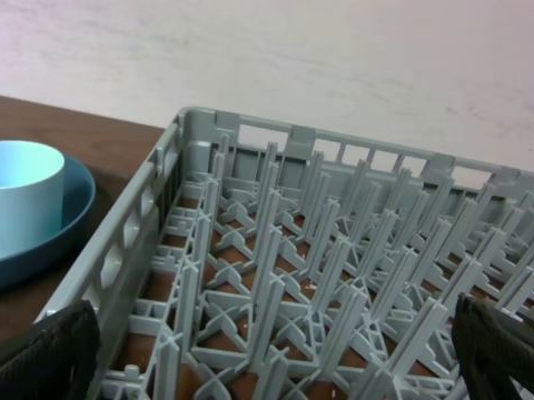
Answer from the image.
Prompt: What distance along the pointing axis separates the jaws from the light blue cup near (1, 173) in centimetres?
Response: About 20.0 cm along the axis.

Prompt: To get my fingers lined up with the light blue cup near (1, 173), which way and how far do I move sideways in centimetres?
Response: 21.8 cm left.

